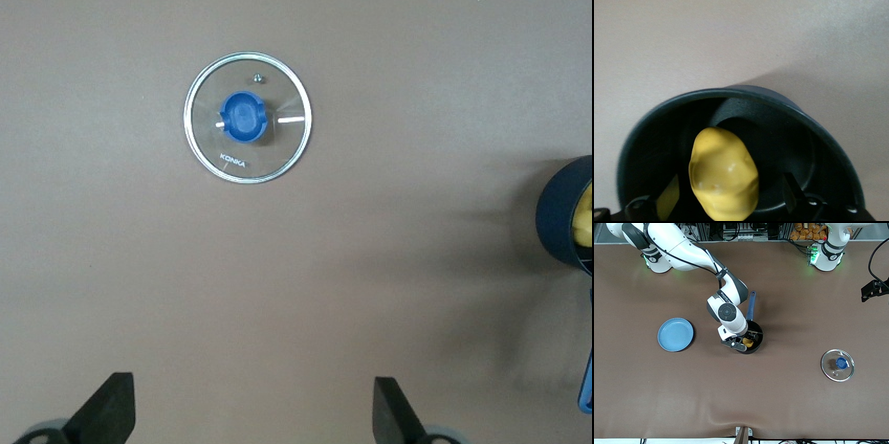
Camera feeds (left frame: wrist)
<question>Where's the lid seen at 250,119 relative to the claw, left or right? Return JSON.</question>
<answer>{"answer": "left"}</answer>
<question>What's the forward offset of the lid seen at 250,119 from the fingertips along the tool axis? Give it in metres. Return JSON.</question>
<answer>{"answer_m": 0.358}</answer>
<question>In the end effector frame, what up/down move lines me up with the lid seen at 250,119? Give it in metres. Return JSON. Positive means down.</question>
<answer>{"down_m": -0.189}</answer>
